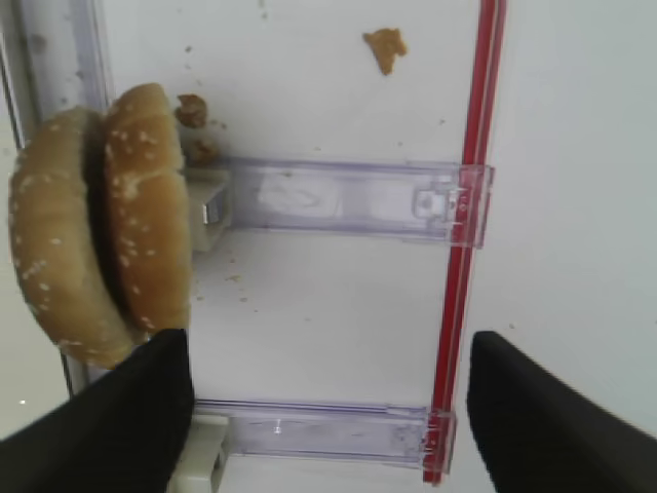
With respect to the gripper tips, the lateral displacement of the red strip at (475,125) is 2.5 inches right.
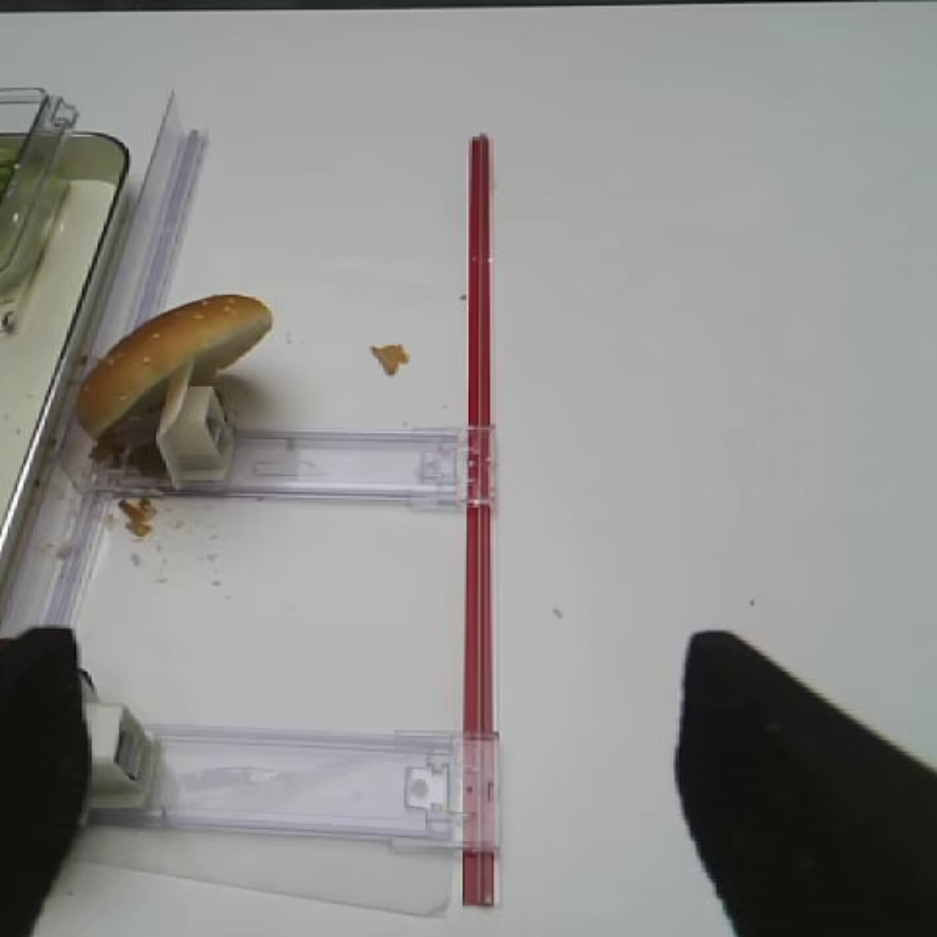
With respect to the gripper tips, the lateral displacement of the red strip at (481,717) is 1.4 inches right.
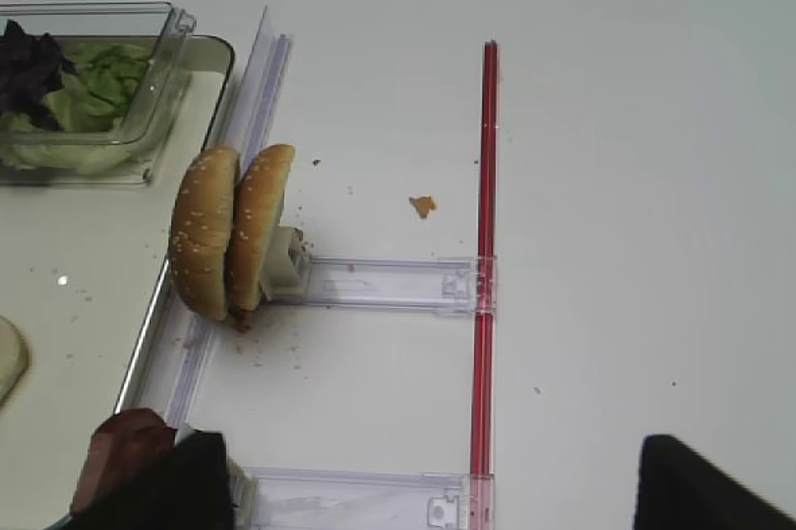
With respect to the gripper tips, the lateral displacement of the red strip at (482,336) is 1.2 inches right.
